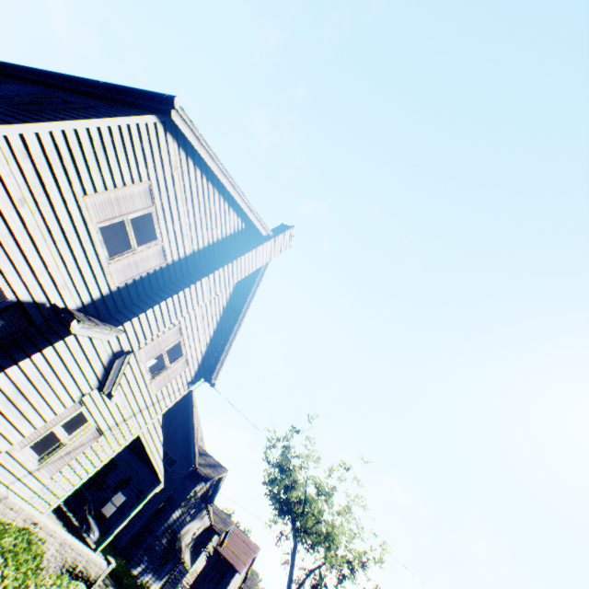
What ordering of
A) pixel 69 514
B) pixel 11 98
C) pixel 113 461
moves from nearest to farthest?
pixel 11 98, pixel 69 514, pixel 113 461

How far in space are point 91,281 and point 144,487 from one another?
22.3 metres

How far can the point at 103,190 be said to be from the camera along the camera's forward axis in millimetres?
6695

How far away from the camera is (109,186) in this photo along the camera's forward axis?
6750 mm

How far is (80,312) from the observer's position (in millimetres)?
7285

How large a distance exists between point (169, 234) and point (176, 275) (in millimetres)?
1451

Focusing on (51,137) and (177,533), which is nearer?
(51,137)

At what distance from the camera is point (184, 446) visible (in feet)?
81.9

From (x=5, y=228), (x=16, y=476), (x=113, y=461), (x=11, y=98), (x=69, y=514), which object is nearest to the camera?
(x=5, y=228)

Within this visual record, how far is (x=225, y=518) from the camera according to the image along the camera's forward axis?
1384 inches

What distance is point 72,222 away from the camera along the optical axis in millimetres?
6422

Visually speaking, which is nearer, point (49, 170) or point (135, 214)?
point (49, 170)

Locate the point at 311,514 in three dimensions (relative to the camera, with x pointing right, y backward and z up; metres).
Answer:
(1.78, -30.78, -23.04)

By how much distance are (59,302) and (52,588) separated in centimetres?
1008

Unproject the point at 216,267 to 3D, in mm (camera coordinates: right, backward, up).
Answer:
(-2740, -10375, 956)

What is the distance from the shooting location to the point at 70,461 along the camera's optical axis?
29.4ft

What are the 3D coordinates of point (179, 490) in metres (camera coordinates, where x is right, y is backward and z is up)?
(-15.53, -39.59, -26.29)

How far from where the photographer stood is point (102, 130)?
6.20 m

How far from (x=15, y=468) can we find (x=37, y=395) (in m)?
2.75

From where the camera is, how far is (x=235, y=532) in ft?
152

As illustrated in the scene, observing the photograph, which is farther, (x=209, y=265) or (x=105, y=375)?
(x=209, y=265)

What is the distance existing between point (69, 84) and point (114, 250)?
5153mm

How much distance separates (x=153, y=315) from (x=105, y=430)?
4.50 meters
